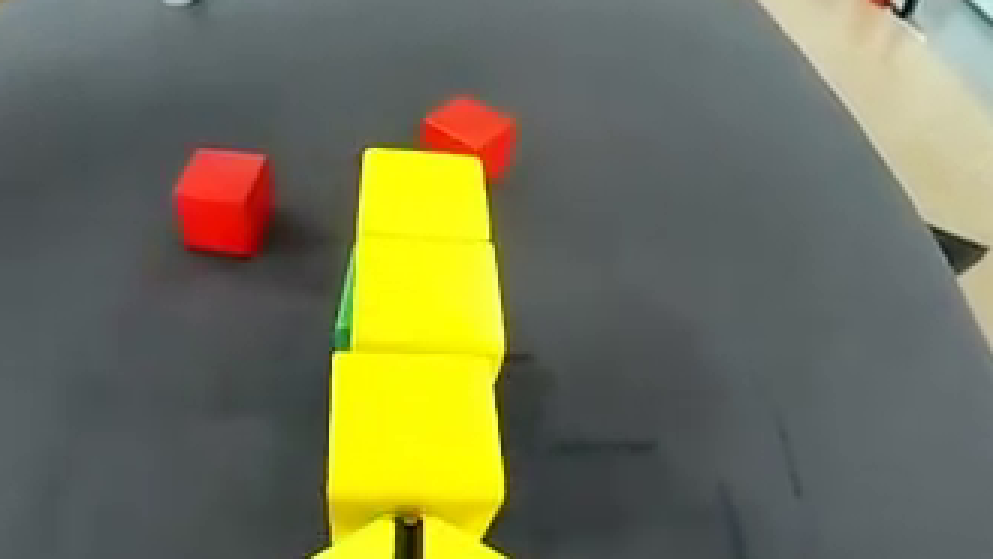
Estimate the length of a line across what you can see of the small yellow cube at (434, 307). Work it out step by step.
Real size ≈ 2.8 cm
Edges: (354, 302), (502, 312)
Size in the image = √((502 - 354)² + (312 - 302)²) = 148 px
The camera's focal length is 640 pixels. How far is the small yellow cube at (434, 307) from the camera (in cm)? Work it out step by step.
Distance = focal length × real size / size in the image = 640 × 2.8 / 148 = 12.1 cm
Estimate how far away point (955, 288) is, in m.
0.275
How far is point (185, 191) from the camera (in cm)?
22.9
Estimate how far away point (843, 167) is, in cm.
33.4
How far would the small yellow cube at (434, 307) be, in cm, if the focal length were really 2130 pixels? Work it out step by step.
Distance = focal length × real size / size in the image = 2130 × 2.8 / 148 = 40.3 cm
